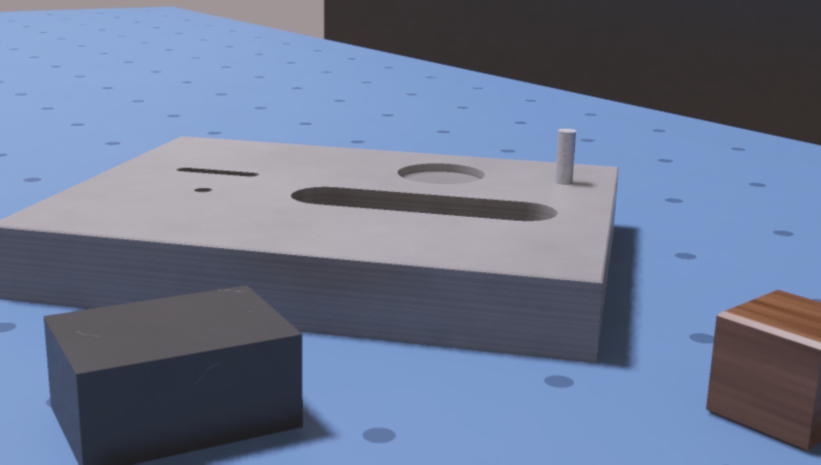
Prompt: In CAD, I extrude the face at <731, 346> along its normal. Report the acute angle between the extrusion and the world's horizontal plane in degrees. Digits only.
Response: 0

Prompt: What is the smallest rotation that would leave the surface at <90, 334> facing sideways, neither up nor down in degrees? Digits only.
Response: 90

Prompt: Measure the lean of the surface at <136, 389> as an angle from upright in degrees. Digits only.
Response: 0

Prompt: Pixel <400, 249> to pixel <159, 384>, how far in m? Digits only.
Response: 0.090

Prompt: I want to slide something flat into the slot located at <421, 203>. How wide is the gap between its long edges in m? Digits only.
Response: 0.023

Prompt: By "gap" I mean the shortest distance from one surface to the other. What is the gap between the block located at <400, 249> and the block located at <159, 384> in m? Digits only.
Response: 0.027

